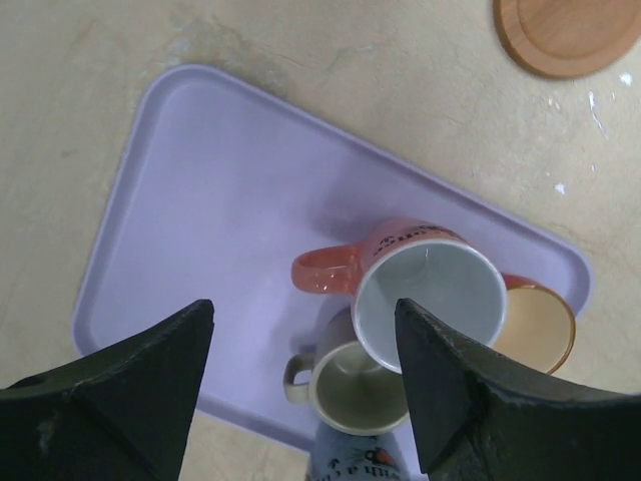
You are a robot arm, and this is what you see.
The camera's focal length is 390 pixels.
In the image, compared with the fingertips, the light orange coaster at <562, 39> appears higher.
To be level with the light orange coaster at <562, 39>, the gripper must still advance 15 cm.
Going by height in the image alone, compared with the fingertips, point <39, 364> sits lower.
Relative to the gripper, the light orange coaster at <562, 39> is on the right.
